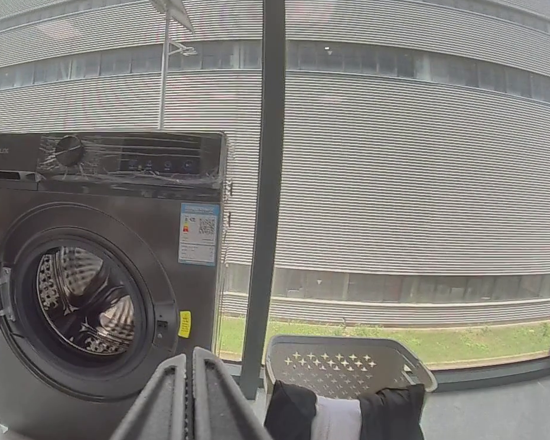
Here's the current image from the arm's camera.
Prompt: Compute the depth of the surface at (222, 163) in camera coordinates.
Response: Approximately 0.511 m.

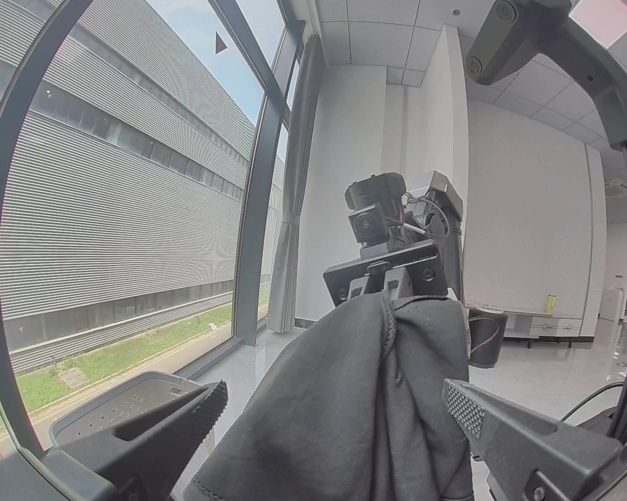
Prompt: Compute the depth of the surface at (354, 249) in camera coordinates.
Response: Approximately 2.050 m.

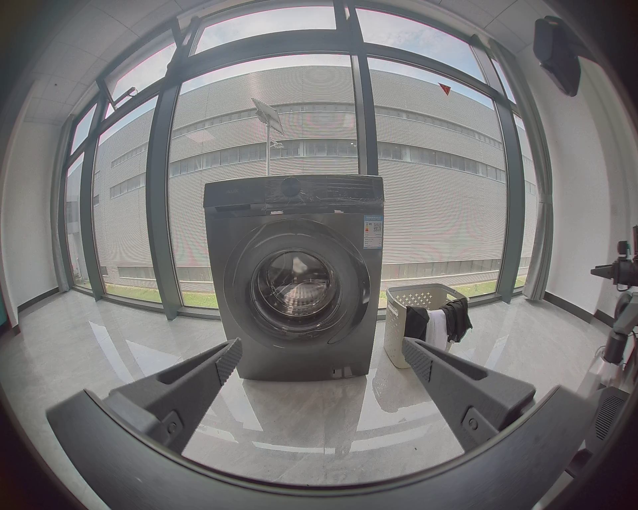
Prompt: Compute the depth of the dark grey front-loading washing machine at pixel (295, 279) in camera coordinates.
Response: Approximately 0.601 m.

